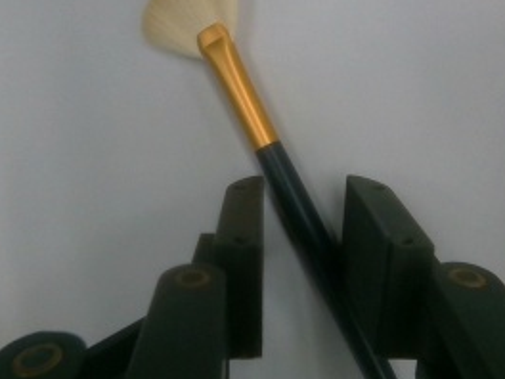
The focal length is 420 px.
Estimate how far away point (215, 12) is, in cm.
11.2
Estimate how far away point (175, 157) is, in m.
0.115
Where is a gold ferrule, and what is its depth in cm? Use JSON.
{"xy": [217, 44], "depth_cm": 11.2}
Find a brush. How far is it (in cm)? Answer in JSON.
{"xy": [190, 12], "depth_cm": 11.3}
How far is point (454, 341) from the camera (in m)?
0.058
